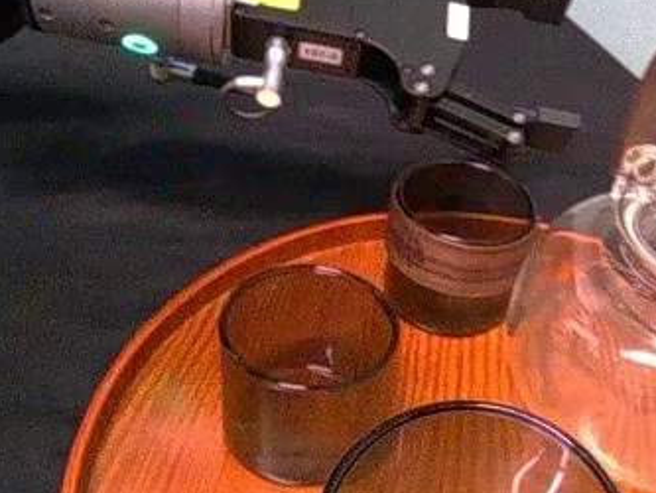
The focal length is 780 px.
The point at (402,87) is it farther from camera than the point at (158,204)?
no
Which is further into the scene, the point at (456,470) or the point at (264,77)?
the point at (264,77)
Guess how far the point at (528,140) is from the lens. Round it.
approx. 33 centimetres
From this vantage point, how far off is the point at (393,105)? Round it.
approx. 34 centimetres
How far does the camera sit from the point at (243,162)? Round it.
approx. 49 centimetres
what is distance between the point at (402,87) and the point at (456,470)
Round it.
approx. 18 centimetres
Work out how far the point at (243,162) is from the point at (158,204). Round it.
approx. 6 centimetres
